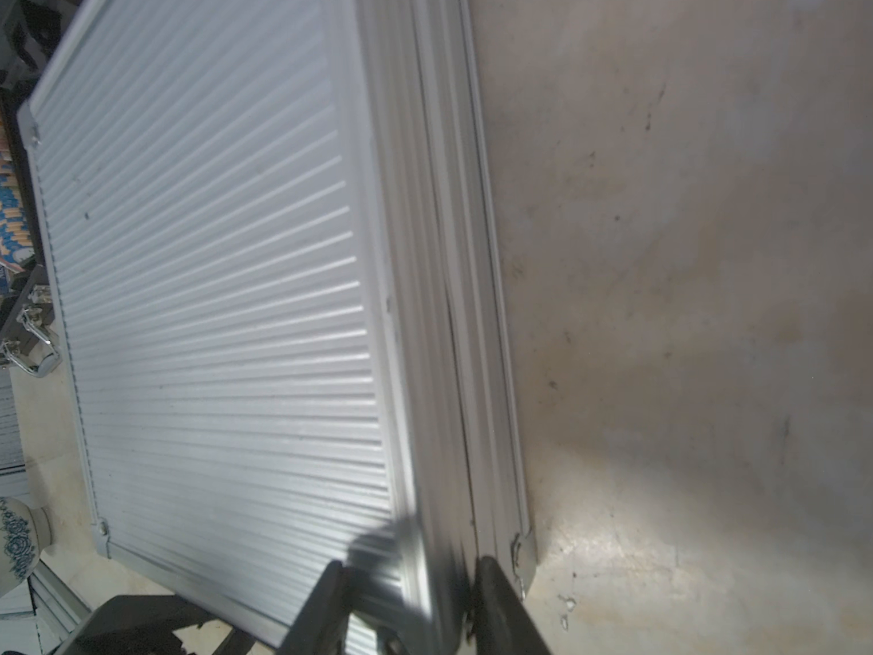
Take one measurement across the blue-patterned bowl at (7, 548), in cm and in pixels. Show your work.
True size ≈ 9.7 cm
Opposite edges: (1, 497), (21, 583)
Apparent size = sqrt((21 - 1)^2 + (583 - 497)^2) = 88 px
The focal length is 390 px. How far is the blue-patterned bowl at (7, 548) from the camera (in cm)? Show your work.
Distance from the camera = focal length * true size / apparent size = 390 * 9.7 / 88 = 43.0 cm
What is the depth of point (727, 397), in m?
0.10
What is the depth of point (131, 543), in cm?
16.4
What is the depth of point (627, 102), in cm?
10.0
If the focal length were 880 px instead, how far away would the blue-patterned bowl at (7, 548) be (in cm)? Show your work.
Distance from the camera = focal length * true size / apparent size = 880 * 9.7 / 88 = 97.0 cm
